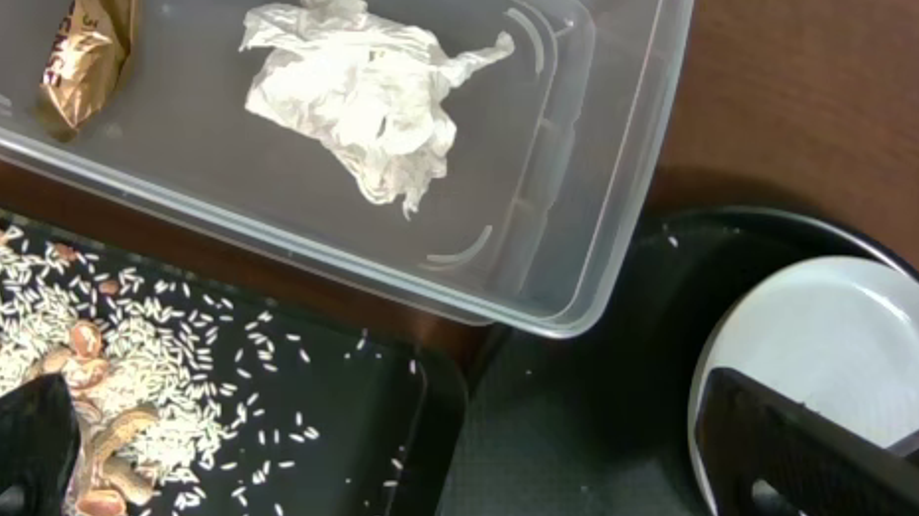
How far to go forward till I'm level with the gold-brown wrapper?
That'd be 225 mm.

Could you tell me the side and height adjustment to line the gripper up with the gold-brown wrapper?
Jog 140 mm to the left and 13 mm up.

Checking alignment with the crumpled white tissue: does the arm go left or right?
Pretty sure it's left.

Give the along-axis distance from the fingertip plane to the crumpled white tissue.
Roughly 213 mm.

